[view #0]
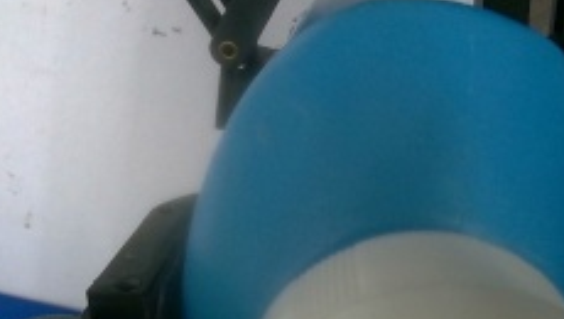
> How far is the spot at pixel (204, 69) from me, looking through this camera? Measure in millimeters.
About 296 millimeters
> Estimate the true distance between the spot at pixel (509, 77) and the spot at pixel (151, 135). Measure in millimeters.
About 262 millimeters
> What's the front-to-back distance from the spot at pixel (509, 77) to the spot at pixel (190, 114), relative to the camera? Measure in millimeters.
About 235 millimeters
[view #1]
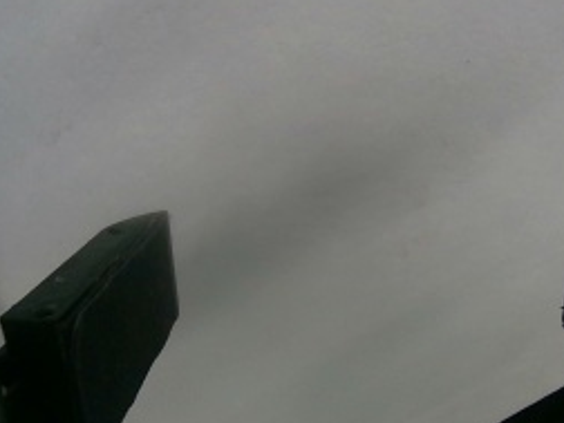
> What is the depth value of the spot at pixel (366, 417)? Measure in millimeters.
About 174 millimeters
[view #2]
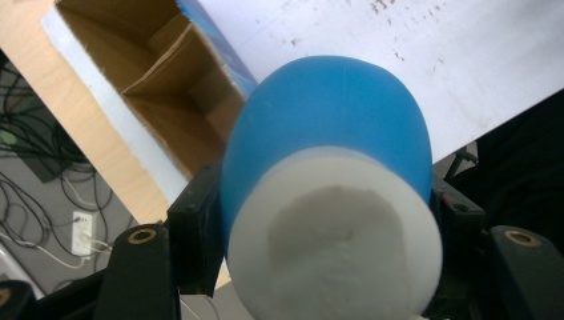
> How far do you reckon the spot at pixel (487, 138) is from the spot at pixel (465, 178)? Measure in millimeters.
About 86 millimeters
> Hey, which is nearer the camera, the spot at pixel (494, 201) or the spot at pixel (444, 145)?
The spot at pixel (444, 145)
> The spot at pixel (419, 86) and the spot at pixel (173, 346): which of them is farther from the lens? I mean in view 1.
The spot at pixel (173, 346)
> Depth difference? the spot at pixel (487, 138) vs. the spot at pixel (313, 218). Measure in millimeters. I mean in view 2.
About 496 millimeters
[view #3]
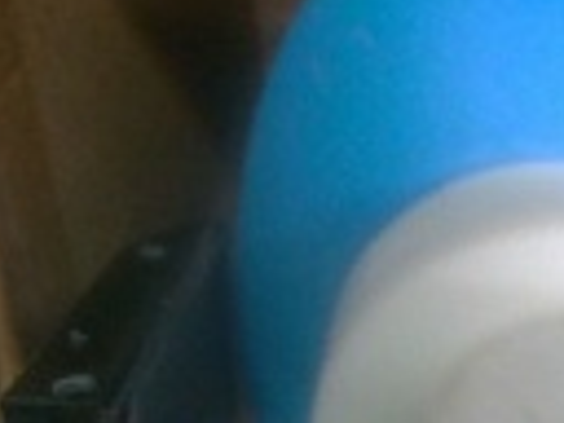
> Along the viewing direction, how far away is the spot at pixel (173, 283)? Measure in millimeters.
About 86 millimeters
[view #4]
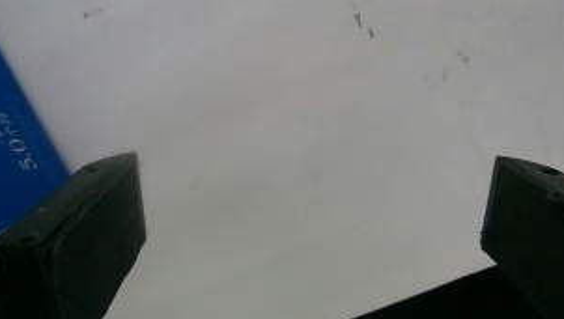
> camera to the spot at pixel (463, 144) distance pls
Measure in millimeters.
About 229 millimeters
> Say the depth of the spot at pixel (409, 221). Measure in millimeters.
About 239 millimeters
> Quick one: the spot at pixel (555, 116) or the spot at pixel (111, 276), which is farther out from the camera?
The spot at pixel (555, 116)
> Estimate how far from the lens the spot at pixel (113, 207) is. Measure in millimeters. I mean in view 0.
About 323 millimeters
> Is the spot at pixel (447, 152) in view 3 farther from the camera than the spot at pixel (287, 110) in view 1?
No
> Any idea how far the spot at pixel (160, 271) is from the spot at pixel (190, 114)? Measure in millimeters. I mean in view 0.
About 230 millimeters
